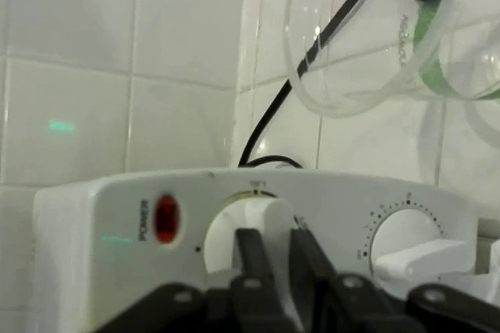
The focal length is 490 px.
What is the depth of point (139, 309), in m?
0.12
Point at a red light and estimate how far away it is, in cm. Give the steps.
Pixel: (168, 218)
Opposite edges: (167, 195), (167, 243)
Apparent span = 243 - 195 = 48 px
True span ≈ 1.6 cm
Depth = focal length × true span / apparent span = 490 × 1.6 / 48 = 16.3 cm
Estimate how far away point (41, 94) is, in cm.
44.7
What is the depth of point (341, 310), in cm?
11.7
